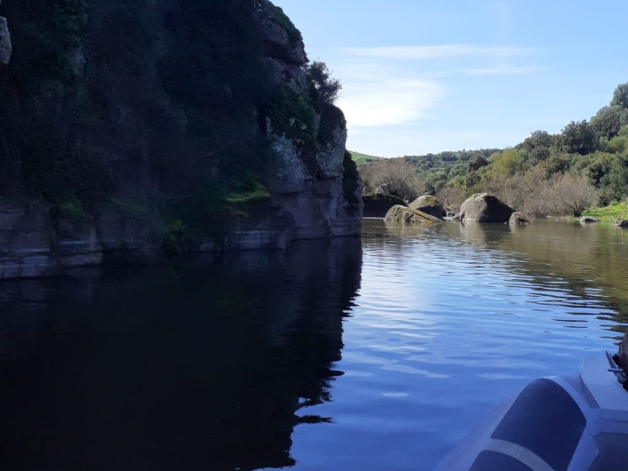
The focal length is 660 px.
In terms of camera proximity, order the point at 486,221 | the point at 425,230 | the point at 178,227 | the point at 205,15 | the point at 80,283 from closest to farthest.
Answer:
the point at 80,283
the point at 178,227
the point at 205,15
the point at 425,230
the point at 486,221

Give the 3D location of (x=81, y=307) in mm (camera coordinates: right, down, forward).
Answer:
(-3982, 1241, 11312)

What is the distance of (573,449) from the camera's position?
3578 millimetres

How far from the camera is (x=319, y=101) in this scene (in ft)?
107

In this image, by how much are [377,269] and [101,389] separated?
1286 centimetres

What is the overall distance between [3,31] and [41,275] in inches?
206

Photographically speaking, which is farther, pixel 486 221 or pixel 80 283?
pixel 486 221

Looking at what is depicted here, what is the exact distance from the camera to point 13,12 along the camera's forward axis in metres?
15.1

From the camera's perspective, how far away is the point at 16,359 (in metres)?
7.81

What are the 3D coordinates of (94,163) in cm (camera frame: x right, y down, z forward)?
(-544, -180, 1641)

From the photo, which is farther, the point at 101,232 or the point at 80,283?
the point at 101,232

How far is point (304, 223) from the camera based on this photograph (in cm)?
3086

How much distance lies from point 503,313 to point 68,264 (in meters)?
10.4

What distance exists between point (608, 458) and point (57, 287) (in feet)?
40.1

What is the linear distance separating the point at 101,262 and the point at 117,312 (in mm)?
6817

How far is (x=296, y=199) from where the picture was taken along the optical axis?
97.1 feet

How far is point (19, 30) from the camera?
14.8 metres

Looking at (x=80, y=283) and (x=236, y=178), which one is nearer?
(x=80, y=283)

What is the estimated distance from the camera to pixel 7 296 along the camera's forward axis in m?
12.3

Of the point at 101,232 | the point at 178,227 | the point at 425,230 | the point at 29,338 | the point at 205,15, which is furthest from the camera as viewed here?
the point at 425,230

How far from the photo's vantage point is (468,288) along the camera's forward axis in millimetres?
15094

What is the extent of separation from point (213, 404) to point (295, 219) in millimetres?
24058

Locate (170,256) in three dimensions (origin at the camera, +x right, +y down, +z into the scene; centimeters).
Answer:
(-452, 67, 2088)
